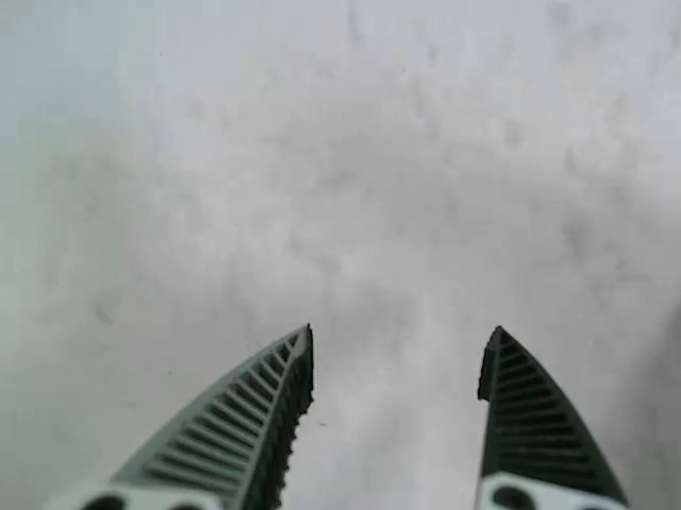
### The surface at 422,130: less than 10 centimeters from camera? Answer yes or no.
No

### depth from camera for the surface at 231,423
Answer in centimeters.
Looks like 9.0 centimeters.

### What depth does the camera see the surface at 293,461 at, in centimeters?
About 15.0 centimeters from the camera.

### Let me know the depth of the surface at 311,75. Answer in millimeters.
Maybe 156 millimeters.

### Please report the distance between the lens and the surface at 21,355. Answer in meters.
0.165 meters, roughly.

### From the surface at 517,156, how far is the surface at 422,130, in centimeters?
Just about 2.9 centimeters.

